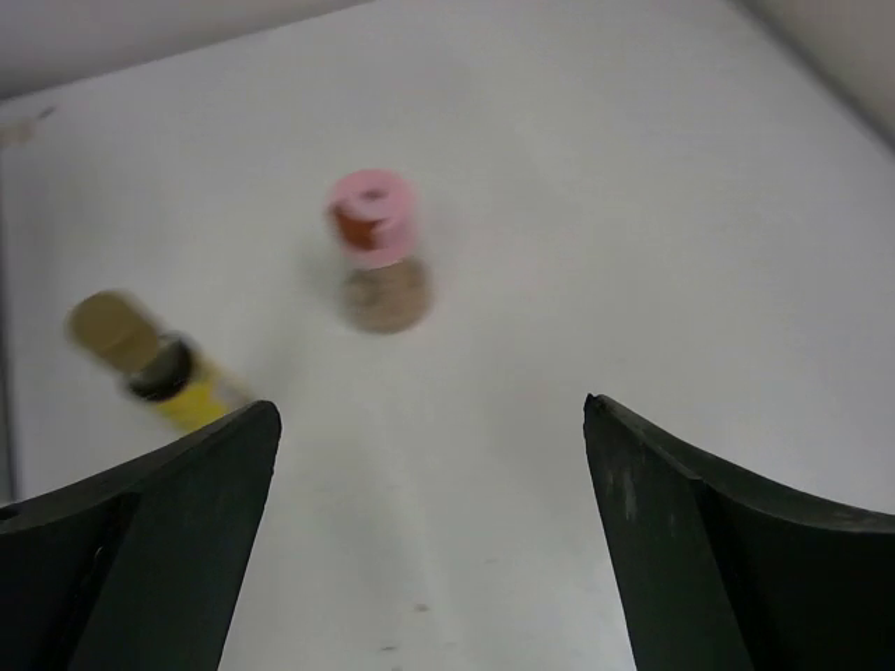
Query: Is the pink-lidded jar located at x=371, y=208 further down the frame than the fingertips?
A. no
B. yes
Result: A. no
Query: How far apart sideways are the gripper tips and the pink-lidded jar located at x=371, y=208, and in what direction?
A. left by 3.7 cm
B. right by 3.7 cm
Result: A. left by 3.7 cm
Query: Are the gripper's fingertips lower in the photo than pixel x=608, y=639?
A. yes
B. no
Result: B. no
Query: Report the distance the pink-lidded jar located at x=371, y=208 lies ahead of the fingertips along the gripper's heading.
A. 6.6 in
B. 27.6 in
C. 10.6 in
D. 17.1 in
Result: A. 6.6 in
